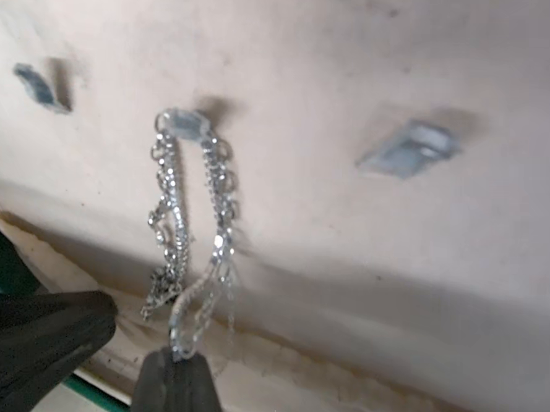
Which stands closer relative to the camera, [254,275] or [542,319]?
[542,319]

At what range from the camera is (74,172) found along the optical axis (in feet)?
0.393

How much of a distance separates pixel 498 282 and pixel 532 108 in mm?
43

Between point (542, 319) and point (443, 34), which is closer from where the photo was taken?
point (443, 34)

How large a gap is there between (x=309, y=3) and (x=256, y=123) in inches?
1.08

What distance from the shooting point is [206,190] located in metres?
0.108

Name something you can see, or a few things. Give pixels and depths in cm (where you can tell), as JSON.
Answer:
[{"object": "hook", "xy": [180, 124], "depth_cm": 9.2}, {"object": "jewelry chain", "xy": [170, 192]}]

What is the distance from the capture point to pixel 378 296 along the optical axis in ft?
0.406

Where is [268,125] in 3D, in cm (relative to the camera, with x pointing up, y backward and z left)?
(1.6, -8.9, 0.2)

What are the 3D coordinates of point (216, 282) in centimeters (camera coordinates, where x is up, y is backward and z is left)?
(-2.3, -14.0, 2.0)

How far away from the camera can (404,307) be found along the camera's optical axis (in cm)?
12.4

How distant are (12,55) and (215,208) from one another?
2.53 inches

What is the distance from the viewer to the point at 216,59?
79mm

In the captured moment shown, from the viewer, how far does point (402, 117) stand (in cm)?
8.0

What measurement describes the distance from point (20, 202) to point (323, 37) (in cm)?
12.9

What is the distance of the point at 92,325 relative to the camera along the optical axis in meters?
0.134

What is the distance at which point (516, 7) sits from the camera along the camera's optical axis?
0.064 meters
